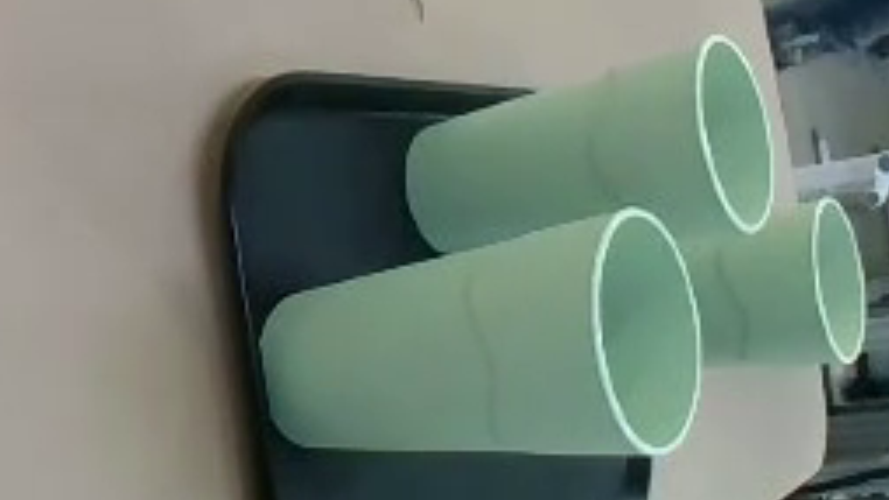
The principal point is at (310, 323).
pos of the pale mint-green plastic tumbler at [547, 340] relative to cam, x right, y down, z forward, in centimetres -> (7.9, 0.9, 40.9)
